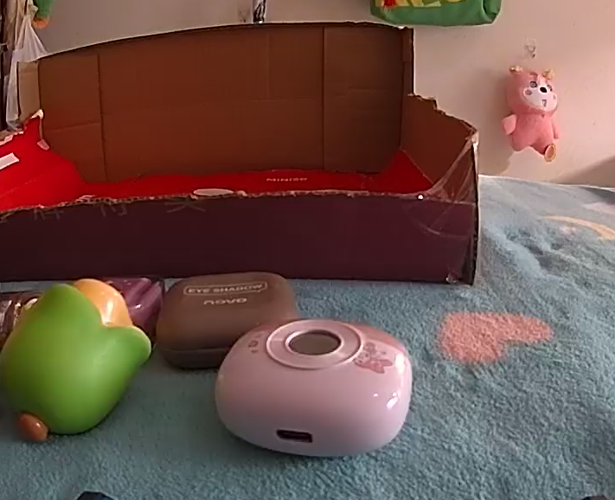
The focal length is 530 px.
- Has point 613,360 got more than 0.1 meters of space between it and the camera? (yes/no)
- yes
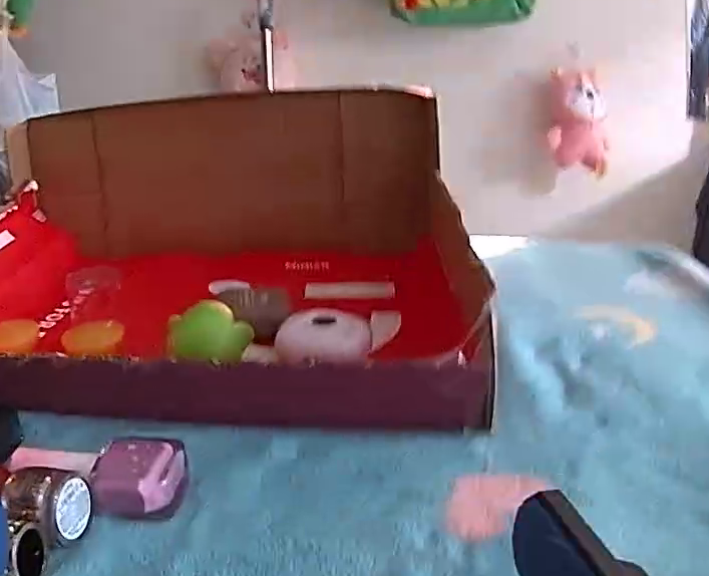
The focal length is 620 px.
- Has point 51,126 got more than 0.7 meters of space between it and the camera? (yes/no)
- no
